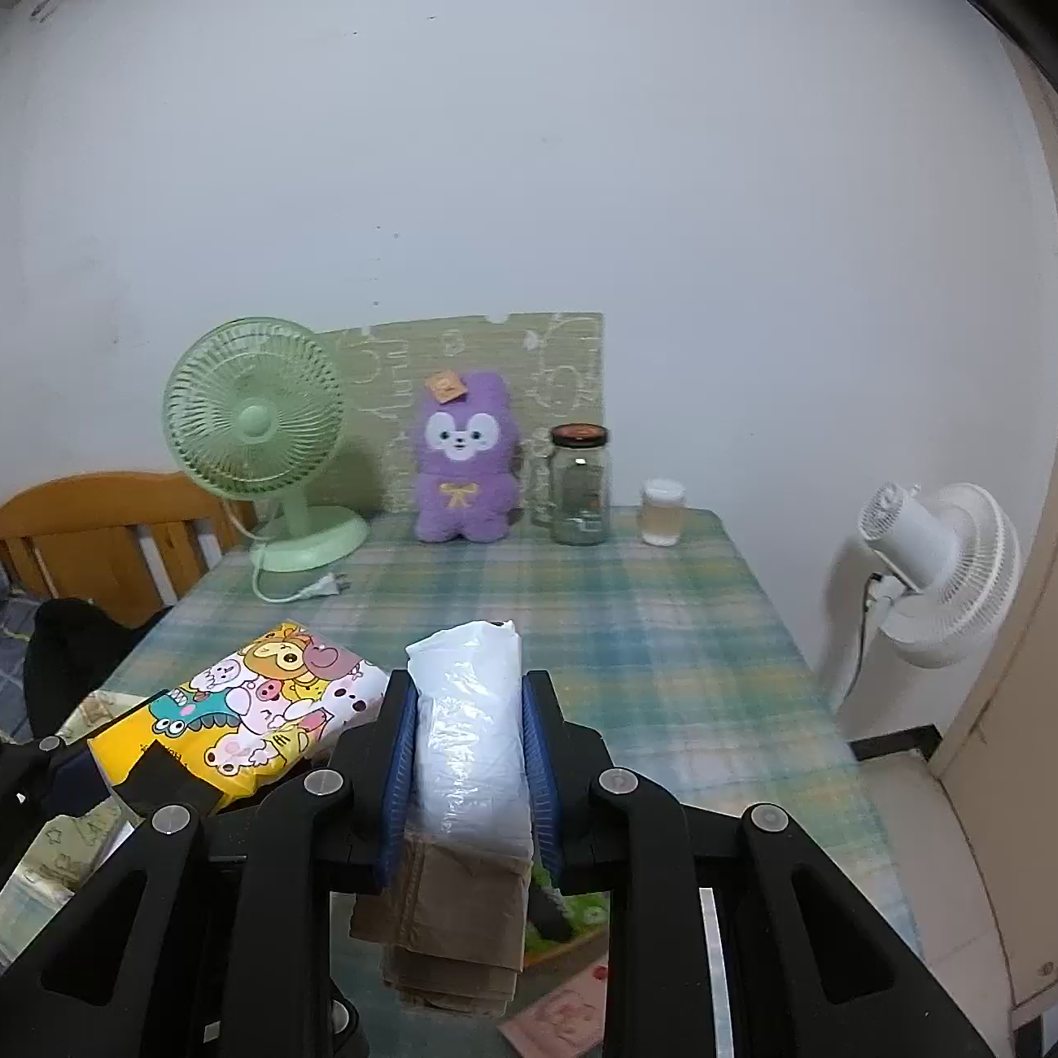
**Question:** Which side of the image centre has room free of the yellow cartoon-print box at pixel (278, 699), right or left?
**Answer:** right

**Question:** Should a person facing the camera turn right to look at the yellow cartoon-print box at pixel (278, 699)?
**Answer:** yes

